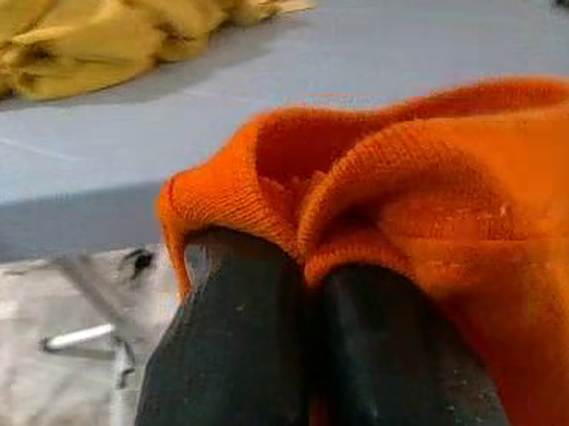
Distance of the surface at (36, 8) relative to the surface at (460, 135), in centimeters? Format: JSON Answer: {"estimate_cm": 41.0}
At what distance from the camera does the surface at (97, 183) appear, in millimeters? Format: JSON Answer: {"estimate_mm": 324}
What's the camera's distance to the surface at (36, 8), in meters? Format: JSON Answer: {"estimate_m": 0.411}
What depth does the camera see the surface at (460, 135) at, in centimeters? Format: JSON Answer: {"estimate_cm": 7.4}
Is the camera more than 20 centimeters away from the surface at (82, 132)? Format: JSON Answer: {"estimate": true}
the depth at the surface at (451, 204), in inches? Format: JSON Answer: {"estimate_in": 2.9}
